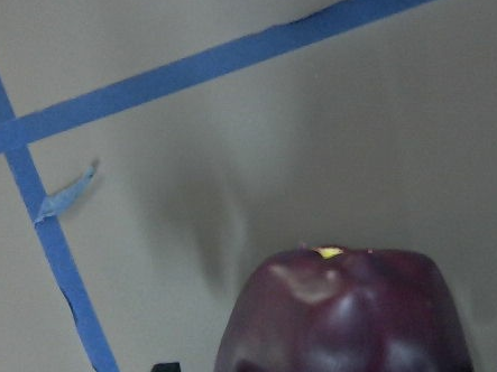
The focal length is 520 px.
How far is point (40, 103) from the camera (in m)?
0.183
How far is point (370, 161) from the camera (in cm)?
17.9
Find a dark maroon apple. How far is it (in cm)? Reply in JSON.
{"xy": [344, 352], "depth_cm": 14.4}
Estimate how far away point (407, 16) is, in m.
0.168
